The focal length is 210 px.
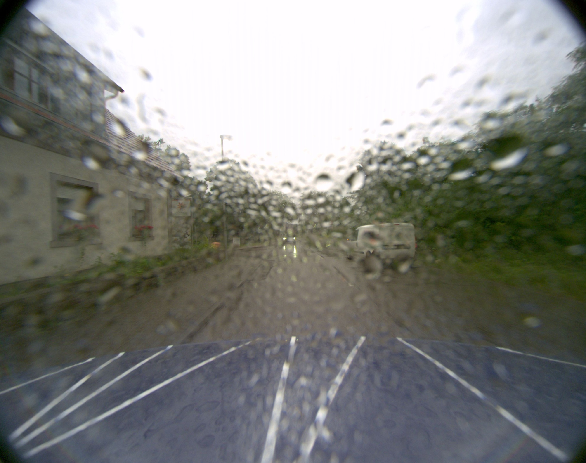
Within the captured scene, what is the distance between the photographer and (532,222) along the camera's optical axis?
614cm

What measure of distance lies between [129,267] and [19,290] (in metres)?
2.14

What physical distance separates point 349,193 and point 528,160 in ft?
53.0

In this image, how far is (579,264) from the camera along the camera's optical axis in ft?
16.8

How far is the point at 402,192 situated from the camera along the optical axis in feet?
58.8

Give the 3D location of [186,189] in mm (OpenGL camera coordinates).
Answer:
(-15169, 6173, -28895)

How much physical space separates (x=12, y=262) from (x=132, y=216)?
3.74 m

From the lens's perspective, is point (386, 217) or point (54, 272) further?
point (386, 217)

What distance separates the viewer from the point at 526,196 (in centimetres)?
742

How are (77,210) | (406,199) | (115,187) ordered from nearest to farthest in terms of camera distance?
(77,210)
(115,187)
(406,199)

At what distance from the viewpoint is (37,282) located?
4804mm

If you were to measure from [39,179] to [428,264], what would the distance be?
40.7 ft

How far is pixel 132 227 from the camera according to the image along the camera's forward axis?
7856mm

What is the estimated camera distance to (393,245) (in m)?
7.79

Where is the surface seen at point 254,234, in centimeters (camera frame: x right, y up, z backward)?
(-601, -11, -3103)

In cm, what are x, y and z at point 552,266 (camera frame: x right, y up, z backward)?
(672, -86, -534)

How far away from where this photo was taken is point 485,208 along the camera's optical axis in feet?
25.7

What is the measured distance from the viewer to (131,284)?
4765mm

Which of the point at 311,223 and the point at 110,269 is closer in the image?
the point at 110,269

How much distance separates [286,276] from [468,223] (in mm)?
7328

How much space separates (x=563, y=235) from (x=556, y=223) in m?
0.83

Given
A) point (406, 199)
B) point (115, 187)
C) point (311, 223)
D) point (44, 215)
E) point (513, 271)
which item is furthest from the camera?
point (311, 223)

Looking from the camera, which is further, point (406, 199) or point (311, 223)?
point (311, 223)
